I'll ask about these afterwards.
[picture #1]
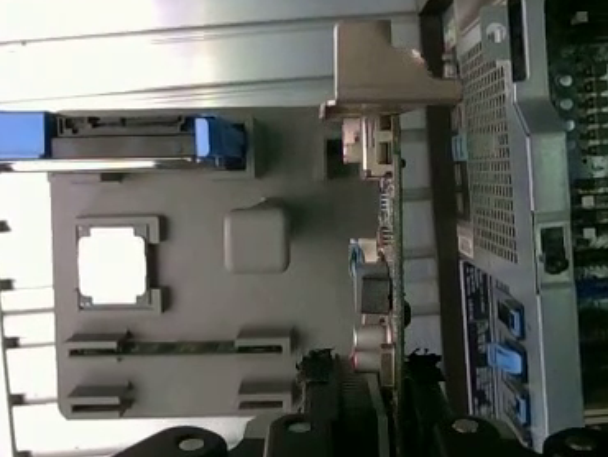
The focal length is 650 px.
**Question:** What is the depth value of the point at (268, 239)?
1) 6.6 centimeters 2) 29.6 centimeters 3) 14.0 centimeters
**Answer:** 2)

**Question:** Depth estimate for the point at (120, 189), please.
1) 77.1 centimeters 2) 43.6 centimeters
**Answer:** 2)

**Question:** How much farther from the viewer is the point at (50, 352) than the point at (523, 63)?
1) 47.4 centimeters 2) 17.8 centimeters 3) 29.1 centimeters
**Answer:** 2)

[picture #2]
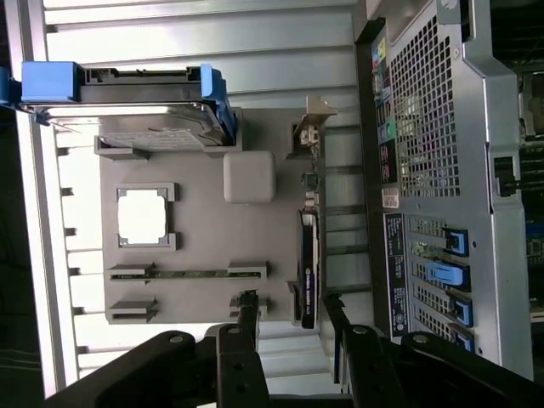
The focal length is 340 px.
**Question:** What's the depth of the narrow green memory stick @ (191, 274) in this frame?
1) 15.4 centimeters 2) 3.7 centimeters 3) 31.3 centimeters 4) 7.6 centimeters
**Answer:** 3)

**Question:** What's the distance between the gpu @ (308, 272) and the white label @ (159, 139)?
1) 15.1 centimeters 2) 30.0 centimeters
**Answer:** 1)

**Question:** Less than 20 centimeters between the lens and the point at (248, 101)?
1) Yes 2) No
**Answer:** 2)

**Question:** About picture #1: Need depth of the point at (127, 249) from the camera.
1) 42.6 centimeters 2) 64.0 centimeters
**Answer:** 1)

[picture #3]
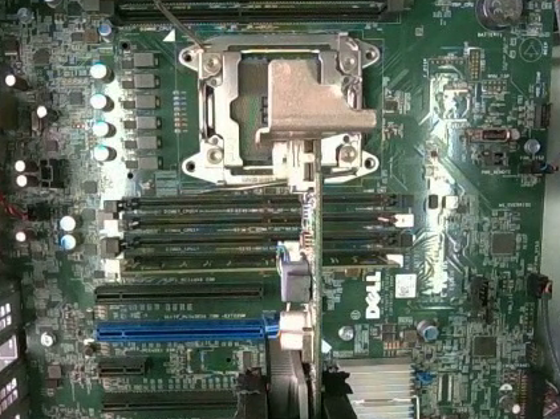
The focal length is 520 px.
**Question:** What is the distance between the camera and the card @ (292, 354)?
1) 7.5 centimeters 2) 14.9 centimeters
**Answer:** 2)

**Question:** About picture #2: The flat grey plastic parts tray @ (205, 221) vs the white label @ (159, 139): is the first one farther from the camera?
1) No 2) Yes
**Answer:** 2)

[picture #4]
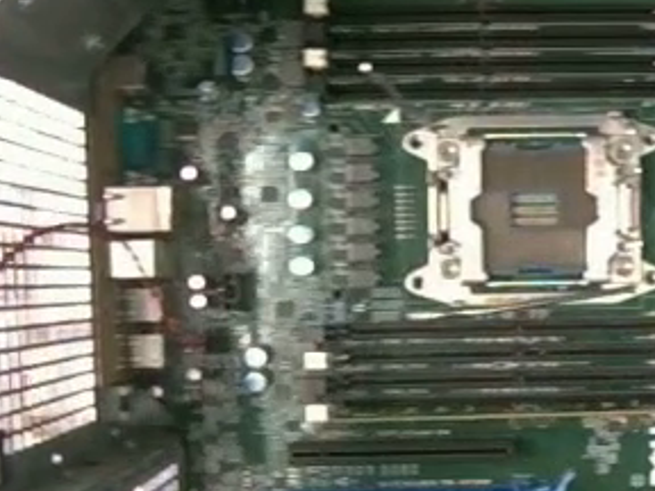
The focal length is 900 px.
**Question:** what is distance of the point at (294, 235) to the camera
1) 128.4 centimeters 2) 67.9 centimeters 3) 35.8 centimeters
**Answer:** 3)

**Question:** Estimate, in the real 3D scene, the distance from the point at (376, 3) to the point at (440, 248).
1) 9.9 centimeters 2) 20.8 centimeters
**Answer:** 1)

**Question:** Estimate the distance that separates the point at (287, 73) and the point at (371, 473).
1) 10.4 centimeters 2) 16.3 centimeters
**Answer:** 2)

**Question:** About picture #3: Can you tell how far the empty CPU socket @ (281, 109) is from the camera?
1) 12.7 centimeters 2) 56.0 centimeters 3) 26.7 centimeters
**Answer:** 1)

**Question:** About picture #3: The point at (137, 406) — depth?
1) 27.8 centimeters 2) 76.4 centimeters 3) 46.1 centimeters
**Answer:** 1)

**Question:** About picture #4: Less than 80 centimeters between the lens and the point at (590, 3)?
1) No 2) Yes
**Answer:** 2)

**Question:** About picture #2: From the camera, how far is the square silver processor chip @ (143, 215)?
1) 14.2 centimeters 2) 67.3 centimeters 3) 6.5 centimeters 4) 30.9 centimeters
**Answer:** 4)

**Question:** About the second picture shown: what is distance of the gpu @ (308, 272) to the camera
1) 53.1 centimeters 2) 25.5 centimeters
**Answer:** 2)

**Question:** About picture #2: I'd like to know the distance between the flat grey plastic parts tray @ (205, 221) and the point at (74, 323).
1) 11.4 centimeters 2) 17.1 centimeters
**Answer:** 2)

